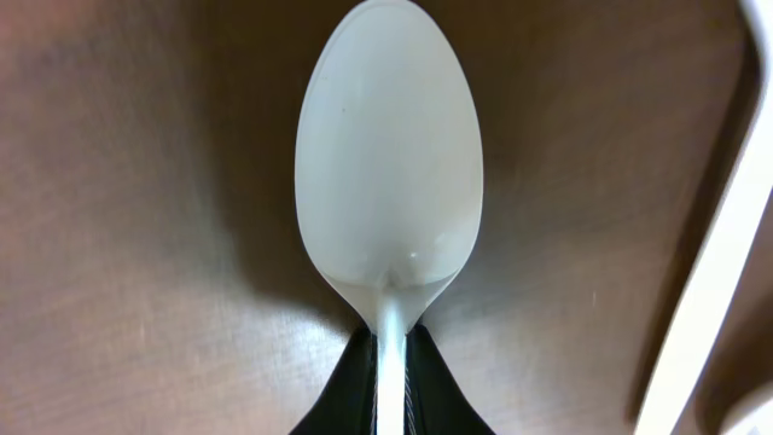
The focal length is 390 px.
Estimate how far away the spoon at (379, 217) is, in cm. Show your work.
Physical size ≈ 3.8 cm
Opposite edges: (298, 217), (480, 217)
Size in pixels = 480 - 298 = 182 px
Depth = focal length * physical size / size in pixels = 390 * 3.8 / 182 = 8.1 cm
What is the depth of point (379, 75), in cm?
7.1
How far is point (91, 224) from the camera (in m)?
0.083
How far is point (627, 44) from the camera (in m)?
0.072
